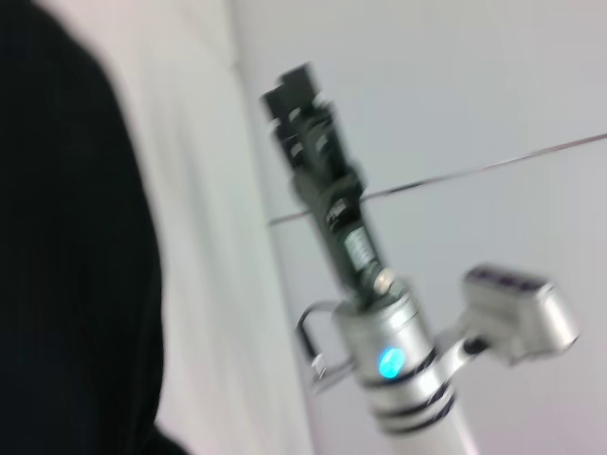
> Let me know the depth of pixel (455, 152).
It's 67.9 centimetres away.
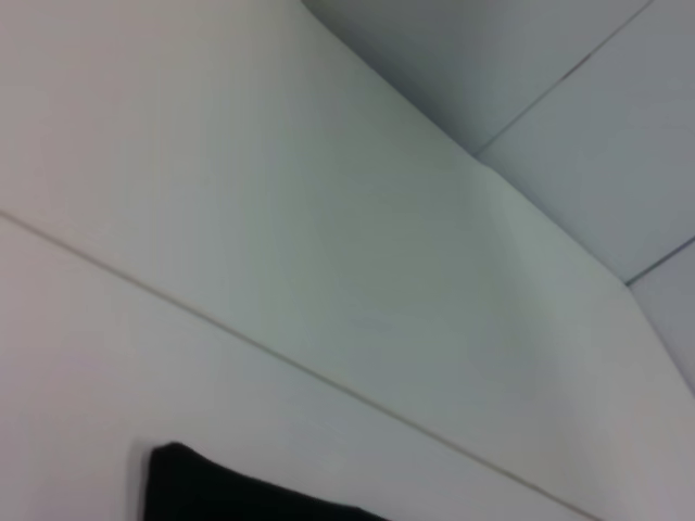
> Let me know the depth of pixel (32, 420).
It's 22.5 centimetres away.
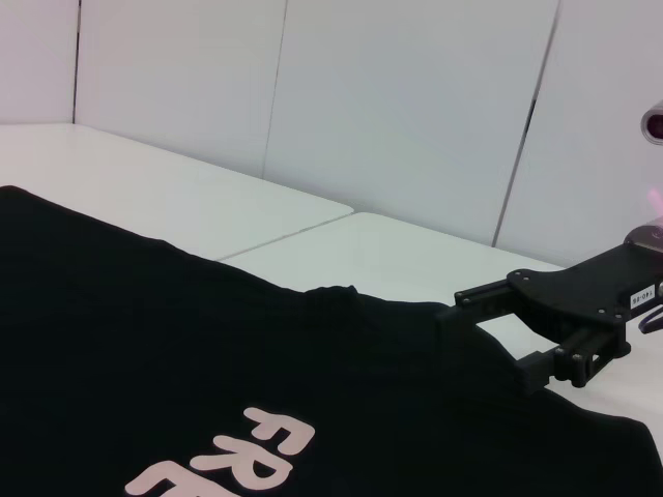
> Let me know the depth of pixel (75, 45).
It's 102.5 centimetres away.
